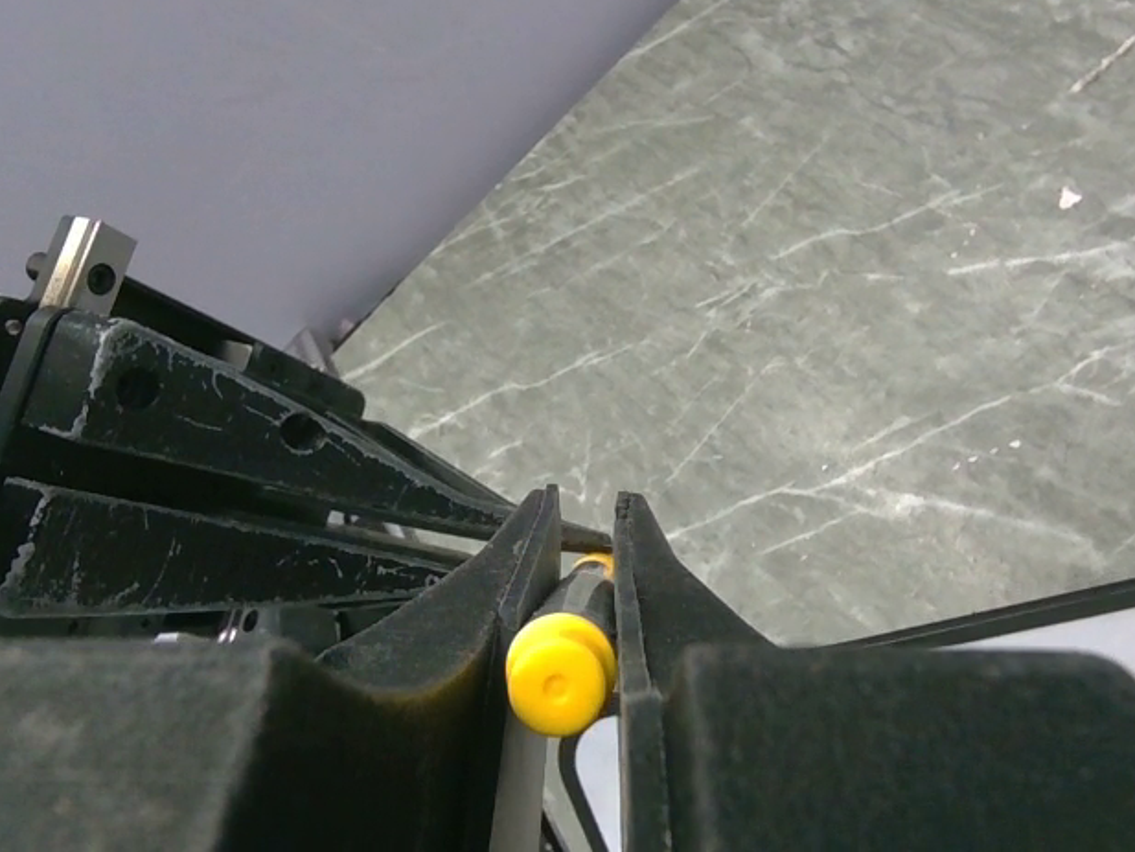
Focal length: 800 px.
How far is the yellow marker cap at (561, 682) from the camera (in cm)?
7.9
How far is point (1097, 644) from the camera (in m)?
0.205
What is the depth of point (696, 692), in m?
0.038
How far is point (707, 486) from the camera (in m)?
0.466
